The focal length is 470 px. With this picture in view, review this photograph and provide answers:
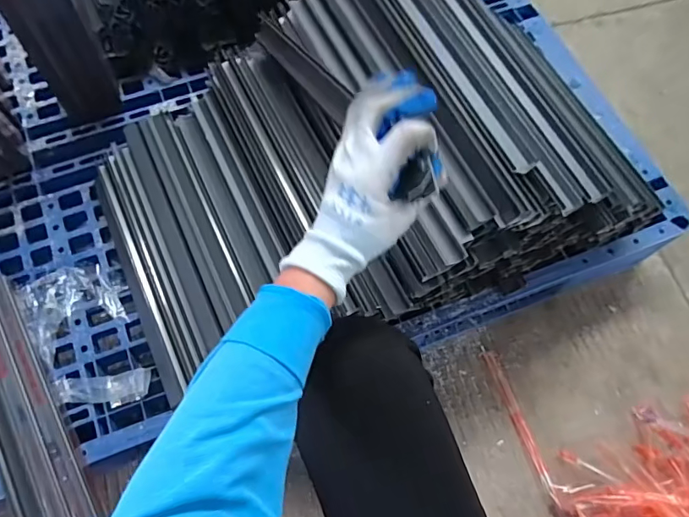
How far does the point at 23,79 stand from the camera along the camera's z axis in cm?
89.7

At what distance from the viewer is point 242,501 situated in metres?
0.28

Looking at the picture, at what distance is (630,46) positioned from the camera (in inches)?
48.73

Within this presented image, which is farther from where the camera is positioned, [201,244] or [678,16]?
[678,16]

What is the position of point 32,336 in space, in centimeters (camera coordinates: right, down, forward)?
(-48.5, 12.1, 68.6)

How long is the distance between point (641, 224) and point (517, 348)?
11.17 inches

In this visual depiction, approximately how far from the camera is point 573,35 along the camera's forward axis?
3.940 ft

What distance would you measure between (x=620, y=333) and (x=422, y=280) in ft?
1.99

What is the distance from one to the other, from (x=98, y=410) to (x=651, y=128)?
1.33 meters

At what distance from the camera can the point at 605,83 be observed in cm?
127.5

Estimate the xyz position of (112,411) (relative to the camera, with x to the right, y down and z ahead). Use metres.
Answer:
(-0.346, 0.228, 0.657)

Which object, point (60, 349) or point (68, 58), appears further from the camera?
point (68, 58)

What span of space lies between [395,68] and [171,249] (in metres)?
0.38

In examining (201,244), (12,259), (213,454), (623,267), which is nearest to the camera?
(213,454)

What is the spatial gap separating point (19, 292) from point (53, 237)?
0.11 m

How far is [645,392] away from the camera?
882 millimetres

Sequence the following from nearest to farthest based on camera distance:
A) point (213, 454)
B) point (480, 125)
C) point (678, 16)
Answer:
point (213, 454) → point (480, 125) → point (678, 16)

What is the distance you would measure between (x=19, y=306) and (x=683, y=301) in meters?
1.20

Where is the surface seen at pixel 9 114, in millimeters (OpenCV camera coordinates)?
(-606, -256, 828)

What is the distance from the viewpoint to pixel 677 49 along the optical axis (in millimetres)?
1190

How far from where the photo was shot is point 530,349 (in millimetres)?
903

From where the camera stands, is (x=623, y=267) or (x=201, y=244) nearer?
(x=201, y=244)

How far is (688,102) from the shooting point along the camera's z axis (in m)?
1.16
